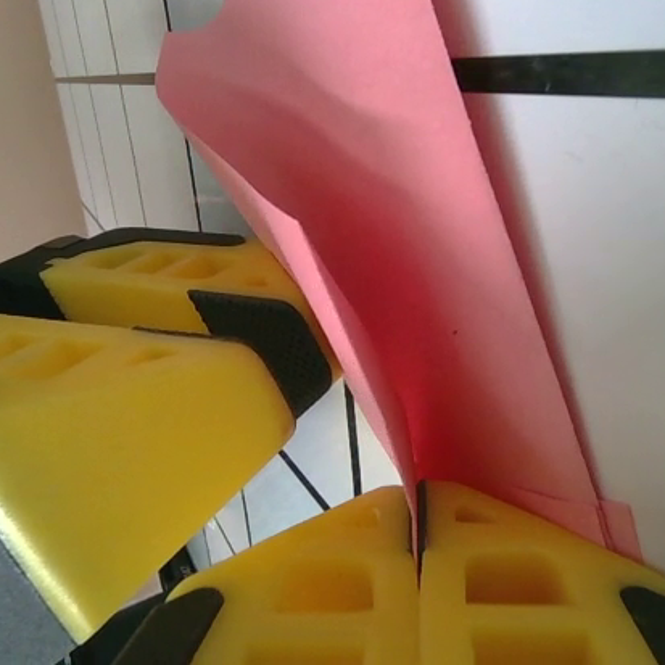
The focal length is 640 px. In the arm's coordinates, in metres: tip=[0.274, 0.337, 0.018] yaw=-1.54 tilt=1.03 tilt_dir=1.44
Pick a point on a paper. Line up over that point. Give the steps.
Paper: pixel (314, 94)
Spot straight below the gripper: (466, 500)
Offset right in the picture ~ -0.029 m
Offset up in the picture ~ 0.060 m
Picture right, in the arm's axes = (cos(yaw), sin(yaw)) = (cos(-1.54), sin(-1.54)) = (0.031, -1.000)
Picture up, in the arm's axes = (-sin(yaw), cos(yaw)) = (1.000, 0.031)
Move = offset right * picture right + offset up * picture up = -0.029 * (0.031, -1.000) + 0.060 * (1.000, 0.031) = (0.059, 0.031) m
New position = tip + move = (0.274, 0.337) + (0.059, 0.031) = (0.333, 0.368) m
Distance to move = sqrt(0.059**2 + 0.031**2) = 0.067 m
Lined up before moving (within 0.02 m)? 0.067 >= 0.02, so no
